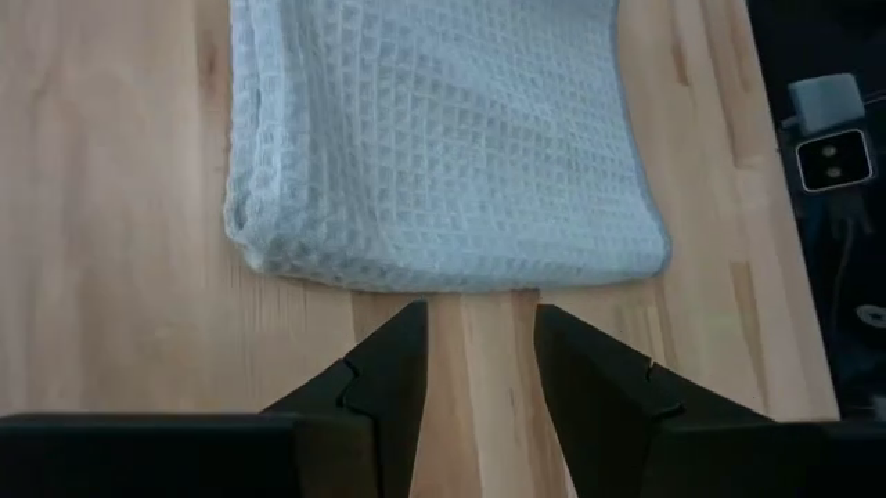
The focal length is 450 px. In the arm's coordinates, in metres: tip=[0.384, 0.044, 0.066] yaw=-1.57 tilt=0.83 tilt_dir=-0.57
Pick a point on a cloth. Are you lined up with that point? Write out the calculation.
Cloth: at (438, 168)
Where the gripper would land, going straight down: (374, 359)
Error right in the image ≈ 0.018 m
Error up in the image ≈ 0.078 m
Image right, in the arm's axes = (cos(yaw), sin(yaw)) = (cos(-1.57), sin(-1.57)) = (0.001, -1.000)
Image up, in the arm's axes = (-sin(yaw), cos(yaw)) = (1.000, 0.001)
Move = error right × image right + error up × image up = 0.018 × (0.001, -1.000) + 0.078 × (1.000, 0.001) = (0.078, -0.018) m
Target = tip + move = (0.384, 0.044) + (0.078, -0.018) = (0.462, 0.026) m
Distance to move = √(0.078² + (-0.018)²) = 0.080 m
Lined up (within 0.02 m)? 0.080 ≥ 0.02, so no
